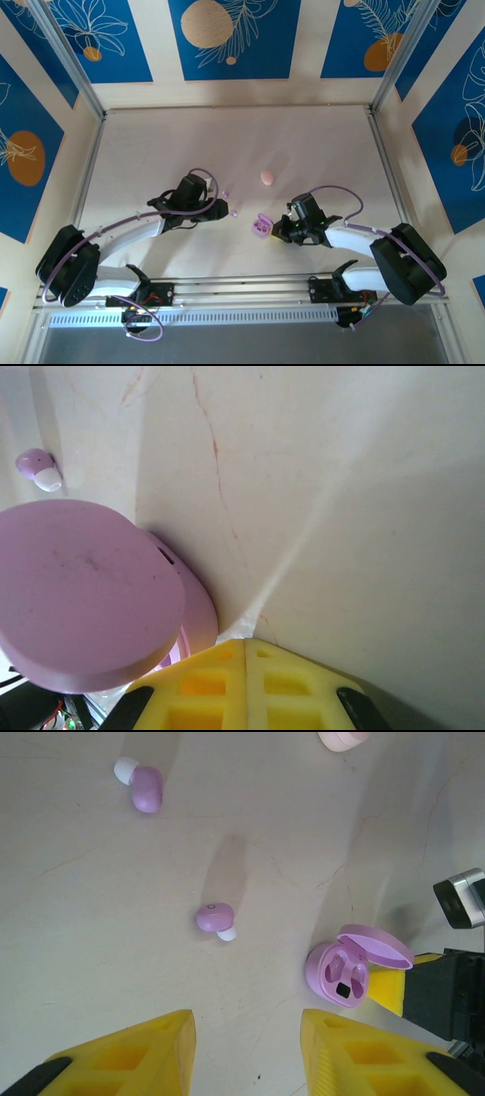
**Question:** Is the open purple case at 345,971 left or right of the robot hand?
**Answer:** Confirmed: right.

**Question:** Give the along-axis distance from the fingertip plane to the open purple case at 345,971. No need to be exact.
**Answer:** About 4 inches, forward only.

